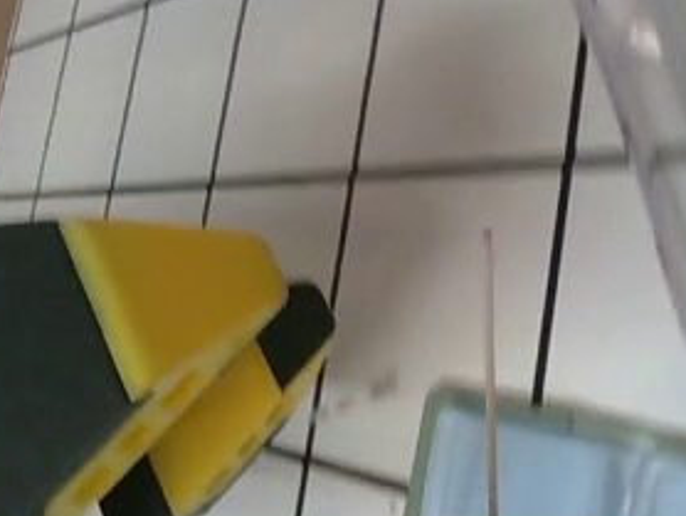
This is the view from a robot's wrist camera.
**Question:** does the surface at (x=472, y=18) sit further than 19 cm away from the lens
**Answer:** Yes.

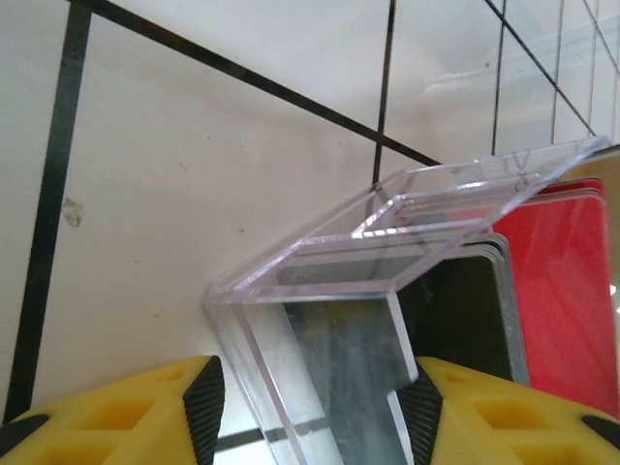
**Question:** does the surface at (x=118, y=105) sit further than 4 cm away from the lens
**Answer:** Yes.

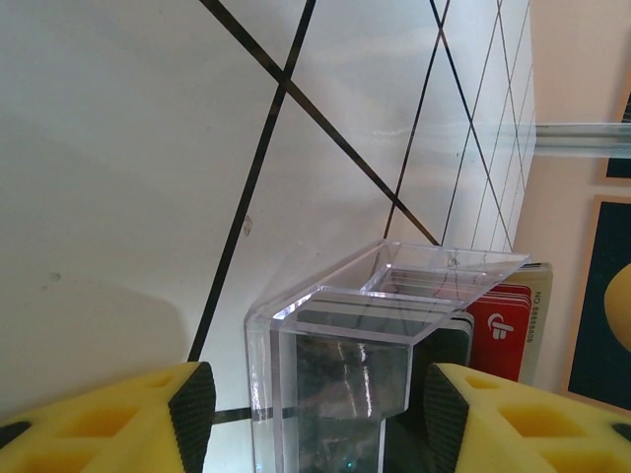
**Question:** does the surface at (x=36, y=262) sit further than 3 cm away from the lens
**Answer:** Yes.

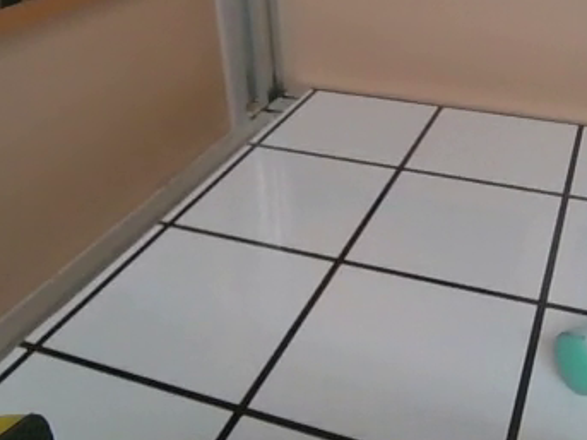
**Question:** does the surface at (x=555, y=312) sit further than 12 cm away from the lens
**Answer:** Yes.

